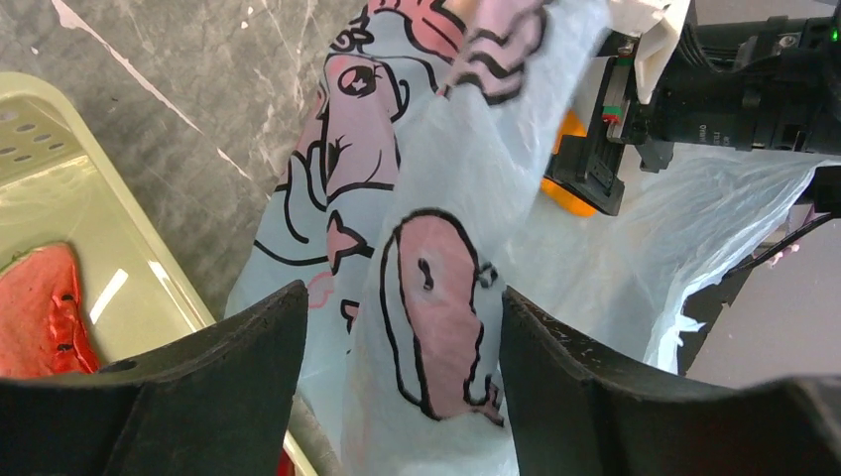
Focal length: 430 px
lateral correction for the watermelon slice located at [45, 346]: left
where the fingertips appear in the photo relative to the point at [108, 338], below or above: above
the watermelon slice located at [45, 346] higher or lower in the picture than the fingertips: lower
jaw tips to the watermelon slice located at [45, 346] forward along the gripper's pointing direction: 1.0 cm
